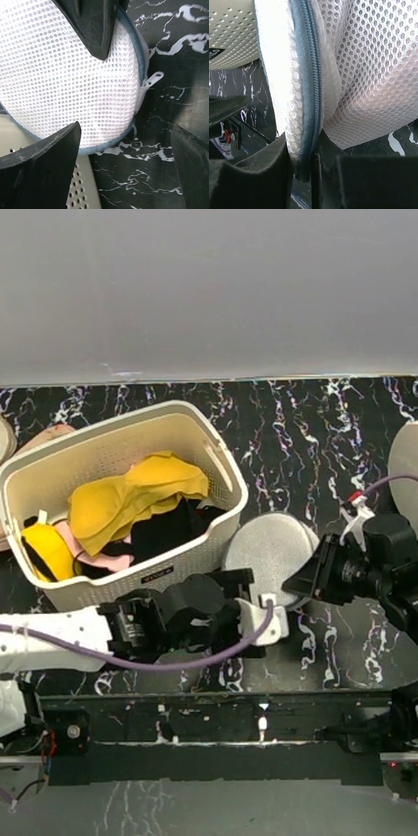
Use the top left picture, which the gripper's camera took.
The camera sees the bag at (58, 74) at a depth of 16.9 centimeters.
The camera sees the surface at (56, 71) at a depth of 16.9 centimeters.
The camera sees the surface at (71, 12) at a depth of 13.1 centimeters.
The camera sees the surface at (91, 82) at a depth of 16.1 centimeters.
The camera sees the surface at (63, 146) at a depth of 11.6 centimeters.
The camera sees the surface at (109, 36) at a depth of 13.4 centimeters.
